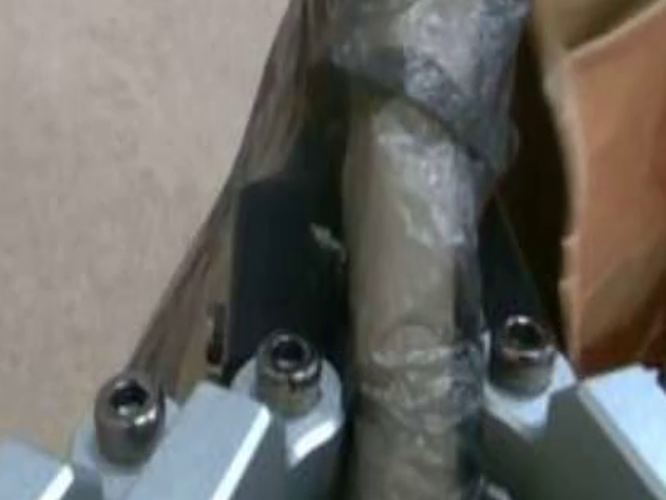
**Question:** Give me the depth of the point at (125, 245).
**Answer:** 0.691 m or so.

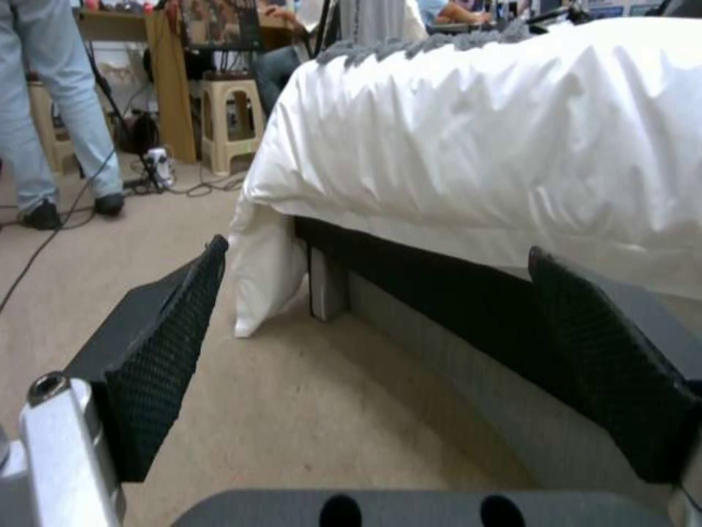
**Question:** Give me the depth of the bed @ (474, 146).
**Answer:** 0.459 m or so.

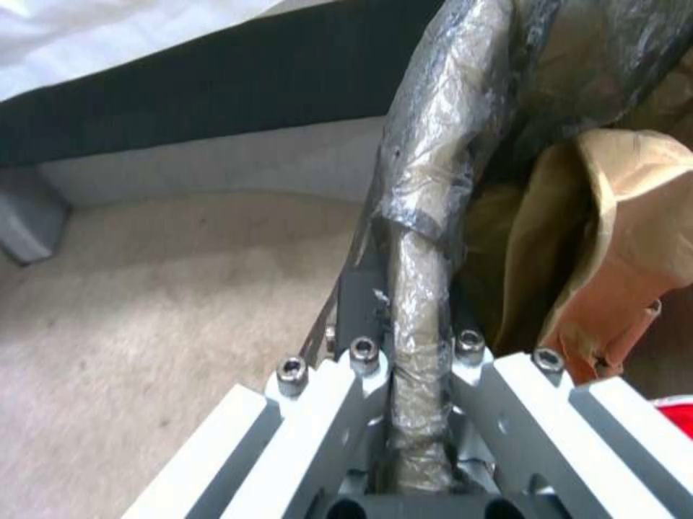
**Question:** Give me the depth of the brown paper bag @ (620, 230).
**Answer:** 0.136 m or so.

